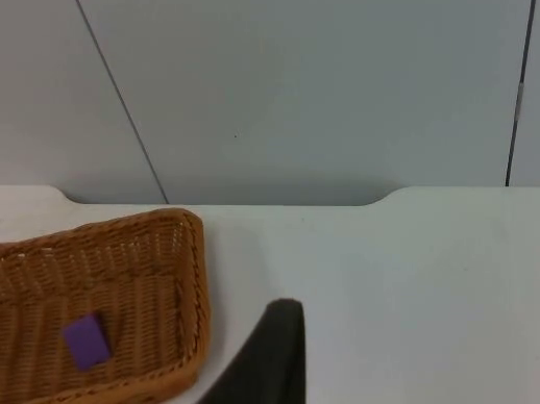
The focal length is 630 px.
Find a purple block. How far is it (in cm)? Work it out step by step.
Position in the image: (87, 339)
Endpoints: (77, 320), (96, 363)
Apparent size = √((96 − 77)² + (363 − 320)²) = 47 px
Real size ≈ 4.3 cm
Depth = focal length × real size / apparent size = 630 × 4.3 / 47 = 57.6 cm
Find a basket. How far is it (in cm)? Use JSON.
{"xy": [157, 249], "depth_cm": 65.5}
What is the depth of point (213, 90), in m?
0.65
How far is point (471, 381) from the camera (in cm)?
55.5
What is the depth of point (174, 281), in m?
0.66
